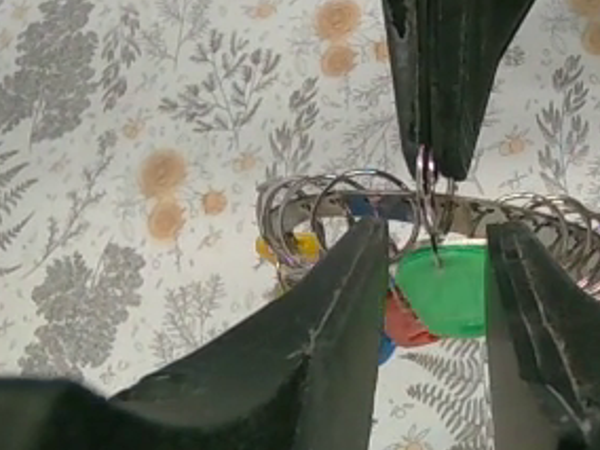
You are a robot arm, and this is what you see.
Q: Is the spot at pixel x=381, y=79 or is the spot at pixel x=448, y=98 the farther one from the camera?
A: the spot at pixel x=381, y=79
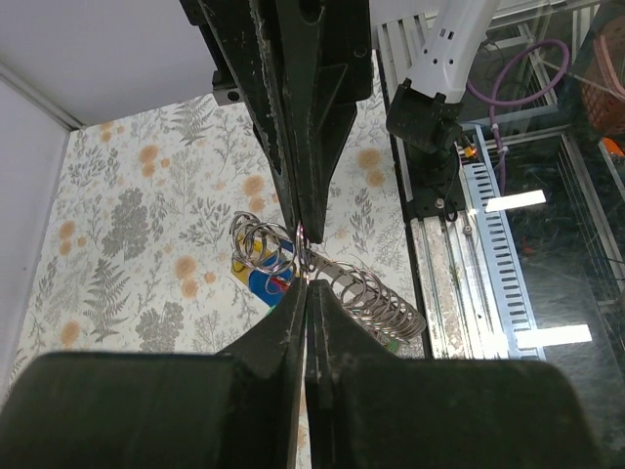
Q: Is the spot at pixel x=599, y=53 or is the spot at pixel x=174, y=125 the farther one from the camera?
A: the spot at pixel x=174, y=125
